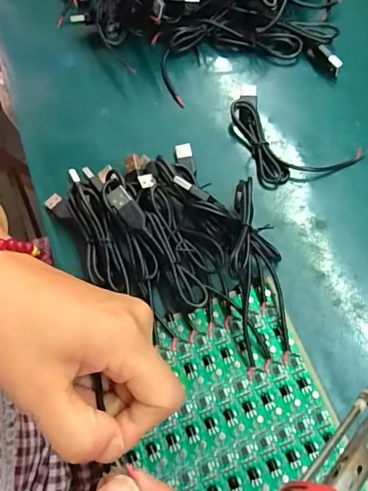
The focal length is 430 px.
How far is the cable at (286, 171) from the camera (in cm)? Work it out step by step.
Edges: (233, 101), (353, 166)
Actual size ≈ 11.1 cm
Size in the image = √((353 − 233)² + (166 − 101)²) = 136 px
Depth = focal length × actual size ÷ size in the image = 430 × 11.1 ÷ 136 = 35.1 cm
